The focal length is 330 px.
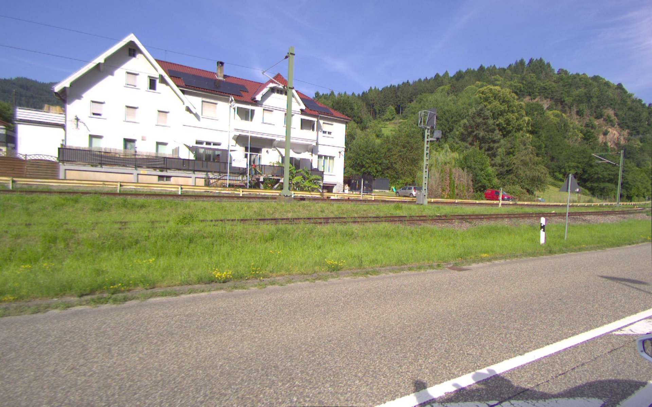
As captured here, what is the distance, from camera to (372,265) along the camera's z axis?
24.2 ft

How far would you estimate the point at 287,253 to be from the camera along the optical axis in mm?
7828

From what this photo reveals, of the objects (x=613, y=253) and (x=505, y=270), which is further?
(x=613, y=253)

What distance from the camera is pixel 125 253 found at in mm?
7023

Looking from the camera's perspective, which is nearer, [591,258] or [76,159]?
[591,258]

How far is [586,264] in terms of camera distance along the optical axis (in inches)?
348

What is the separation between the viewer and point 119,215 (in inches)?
453

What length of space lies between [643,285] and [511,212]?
53.6 ft

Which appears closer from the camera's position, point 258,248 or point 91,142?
point 258,248

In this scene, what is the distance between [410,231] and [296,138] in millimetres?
24939

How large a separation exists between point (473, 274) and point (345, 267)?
2.78 m

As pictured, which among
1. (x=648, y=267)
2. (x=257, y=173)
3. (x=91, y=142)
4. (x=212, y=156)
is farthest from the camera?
(x=257, y=173)

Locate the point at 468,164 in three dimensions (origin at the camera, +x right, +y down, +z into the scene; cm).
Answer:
(1894, -543, 4527)

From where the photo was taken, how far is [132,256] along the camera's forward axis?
269 inches

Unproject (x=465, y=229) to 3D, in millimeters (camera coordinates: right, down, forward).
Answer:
(5661, 953, 13824)

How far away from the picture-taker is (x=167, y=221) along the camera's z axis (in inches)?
368

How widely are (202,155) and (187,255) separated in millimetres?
26047

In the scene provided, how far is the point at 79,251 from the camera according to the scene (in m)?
6.86

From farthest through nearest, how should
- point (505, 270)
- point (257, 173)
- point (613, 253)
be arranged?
point (257, 173) > point (613, 253) > point (505, 270)

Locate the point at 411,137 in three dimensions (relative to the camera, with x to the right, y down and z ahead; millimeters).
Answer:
(14788, -11679, 59354)

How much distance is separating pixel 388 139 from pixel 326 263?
57222 millimetres

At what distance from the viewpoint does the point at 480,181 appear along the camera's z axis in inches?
1771

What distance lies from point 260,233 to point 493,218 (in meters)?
12.6
